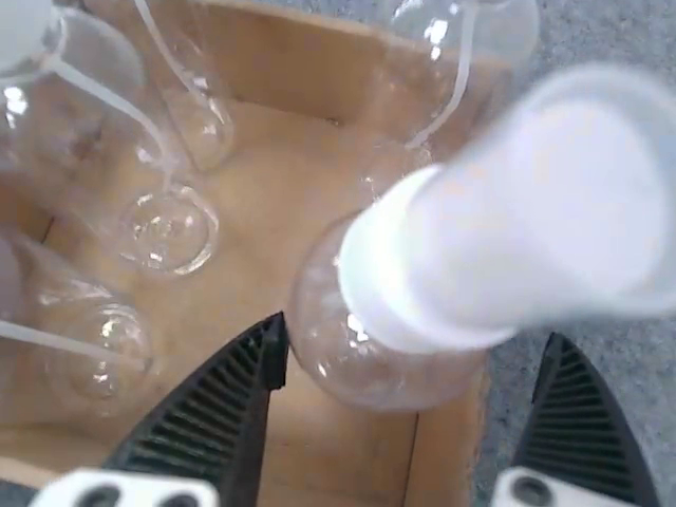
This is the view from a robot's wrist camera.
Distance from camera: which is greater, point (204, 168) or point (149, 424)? point (204, 168)
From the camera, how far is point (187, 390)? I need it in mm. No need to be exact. 100
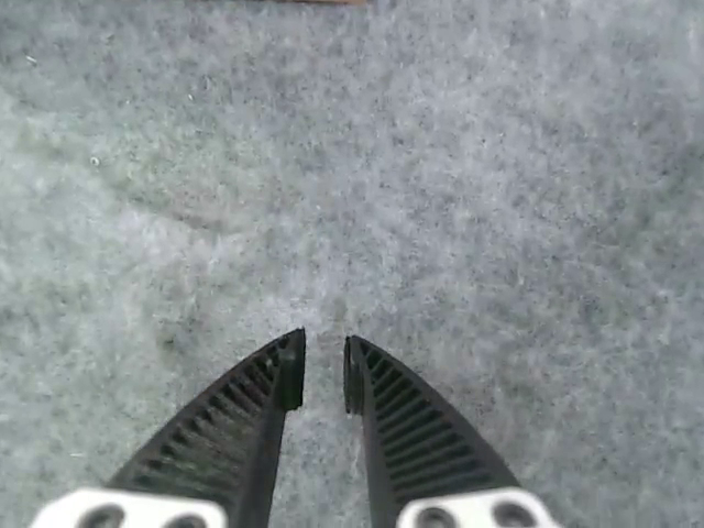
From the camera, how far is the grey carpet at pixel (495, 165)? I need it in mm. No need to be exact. 157
